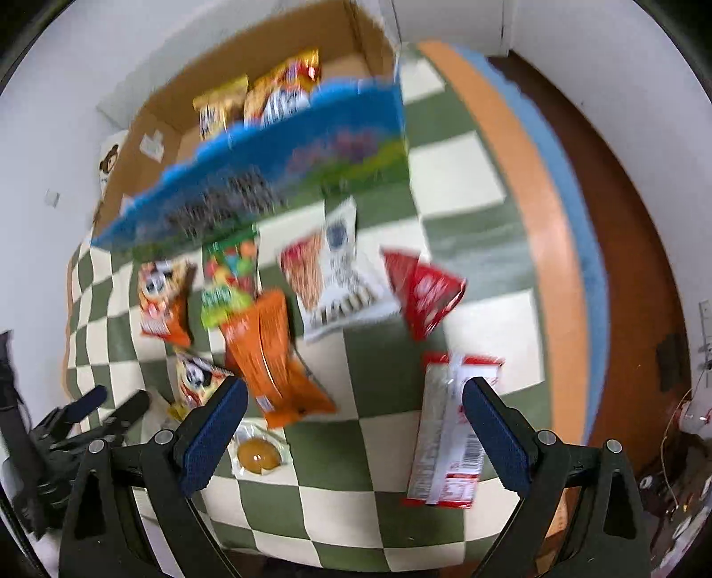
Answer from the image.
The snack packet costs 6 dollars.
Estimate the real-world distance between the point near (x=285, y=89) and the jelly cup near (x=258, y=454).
15.3 inches
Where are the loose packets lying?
They are lying on the green and white checkered cloth.
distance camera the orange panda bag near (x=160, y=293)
9.8 inches
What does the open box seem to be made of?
Cardboard
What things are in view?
Snack packets, an open box, checkered cloth, black grippers
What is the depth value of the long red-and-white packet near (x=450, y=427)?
7.3 inches
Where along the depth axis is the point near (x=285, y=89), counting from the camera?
9.2 inches
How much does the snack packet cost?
The snack packet costs 6 dollars.
